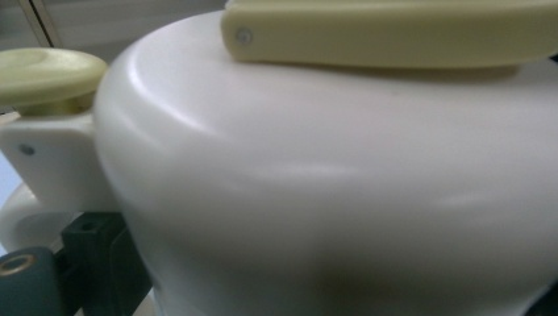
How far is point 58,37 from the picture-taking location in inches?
43.01

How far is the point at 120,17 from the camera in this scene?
119.1cm

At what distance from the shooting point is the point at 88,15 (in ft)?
3.680

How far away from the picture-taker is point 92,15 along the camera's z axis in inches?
44.47

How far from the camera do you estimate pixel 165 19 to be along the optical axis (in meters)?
1.295

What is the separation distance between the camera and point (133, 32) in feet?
4.076
